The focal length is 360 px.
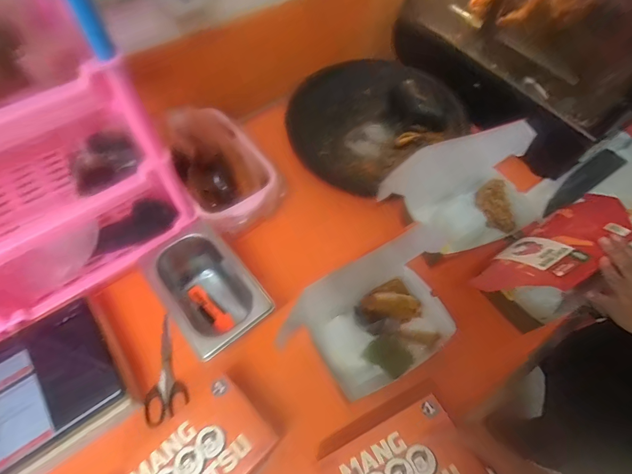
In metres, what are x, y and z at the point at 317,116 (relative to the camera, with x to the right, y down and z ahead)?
(0.004, -0.243, 0.729)

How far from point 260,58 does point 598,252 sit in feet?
3.175

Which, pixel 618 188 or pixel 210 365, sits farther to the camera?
pixel 618 188

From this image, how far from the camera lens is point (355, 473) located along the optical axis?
0.411 metres

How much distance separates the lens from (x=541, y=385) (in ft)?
2.477

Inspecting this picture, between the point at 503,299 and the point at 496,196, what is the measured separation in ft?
0.579

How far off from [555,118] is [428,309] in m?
0.403

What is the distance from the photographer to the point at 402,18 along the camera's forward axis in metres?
0.795

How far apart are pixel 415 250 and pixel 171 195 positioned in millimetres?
369

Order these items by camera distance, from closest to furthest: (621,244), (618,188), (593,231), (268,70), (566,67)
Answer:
(621,244), (593,231), (566,67), (618,188), (268,70)

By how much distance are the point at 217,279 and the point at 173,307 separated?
11.9 cm

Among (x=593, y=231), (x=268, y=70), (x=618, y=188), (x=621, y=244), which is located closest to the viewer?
(x=621, y=244)

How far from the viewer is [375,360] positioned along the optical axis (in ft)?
1.603

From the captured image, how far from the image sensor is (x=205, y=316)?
54.1 centimetres

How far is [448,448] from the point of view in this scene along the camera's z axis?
417mm

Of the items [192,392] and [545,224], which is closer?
[192,392]

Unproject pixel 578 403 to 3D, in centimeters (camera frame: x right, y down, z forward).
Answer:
(49.8, 31.6, 68.3)

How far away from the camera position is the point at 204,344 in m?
0.451

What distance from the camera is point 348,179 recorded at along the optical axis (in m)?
0.667

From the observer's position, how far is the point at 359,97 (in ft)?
2.505

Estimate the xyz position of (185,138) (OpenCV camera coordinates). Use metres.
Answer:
(-0.220, -0.166, 0.609)

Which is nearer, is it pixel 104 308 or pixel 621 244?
pixel 621 244

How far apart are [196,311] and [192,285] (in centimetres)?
5.2
